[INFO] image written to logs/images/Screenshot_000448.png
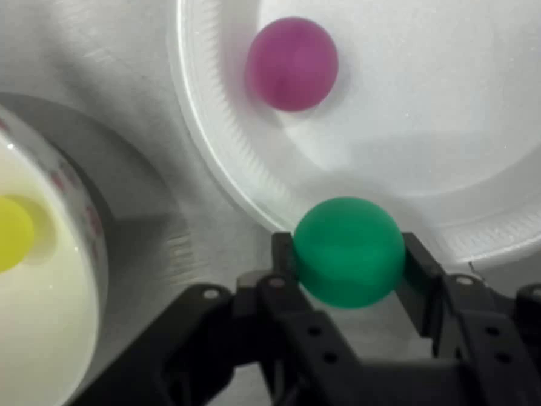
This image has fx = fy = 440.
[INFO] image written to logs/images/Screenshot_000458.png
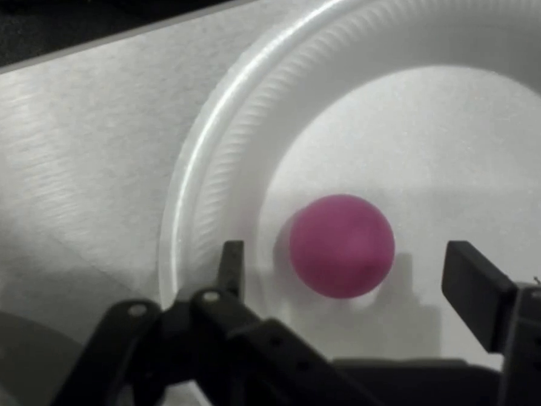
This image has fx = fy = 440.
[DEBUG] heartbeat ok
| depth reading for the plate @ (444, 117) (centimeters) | 19.0 |
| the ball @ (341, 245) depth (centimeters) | 17.0 |
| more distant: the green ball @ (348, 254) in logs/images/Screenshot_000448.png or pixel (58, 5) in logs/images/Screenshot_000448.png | pixel (58, 5) in logs/images/Screenshot_000448.png |
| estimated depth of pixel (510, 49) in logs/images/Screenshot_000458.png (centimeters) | 17.8 |
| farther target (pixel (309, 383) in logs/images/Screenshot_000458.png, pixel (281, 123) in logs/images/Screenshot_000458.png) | pixel (281, 123) in logs/images/Screenshot_000458.png |
